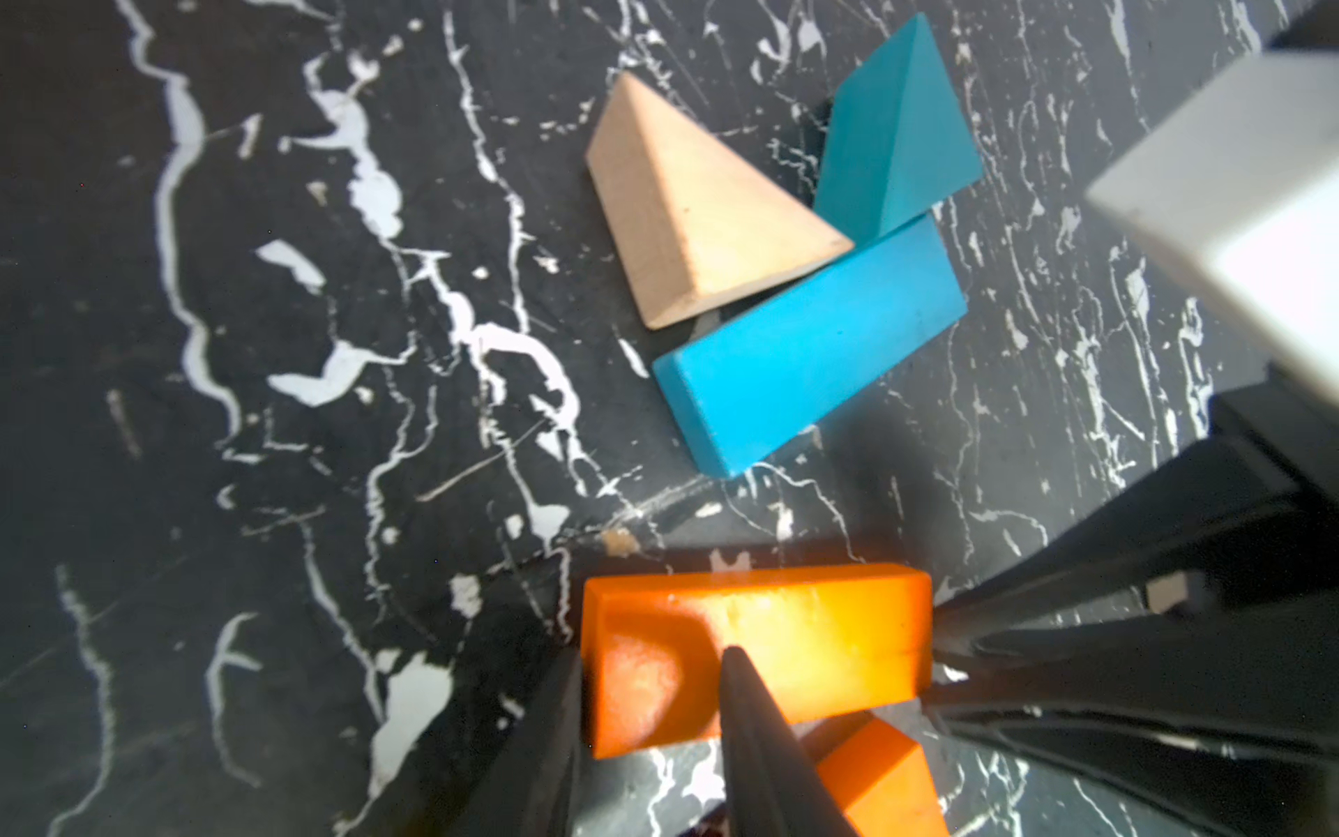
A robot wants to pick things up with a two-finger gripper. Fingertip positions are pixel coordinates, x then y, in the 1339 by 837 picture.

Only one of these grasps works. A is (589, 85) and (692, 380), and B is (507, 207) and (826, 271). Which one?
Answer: A

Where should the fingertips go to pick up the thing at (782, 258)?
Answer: [[646, 63], [727, 422]]

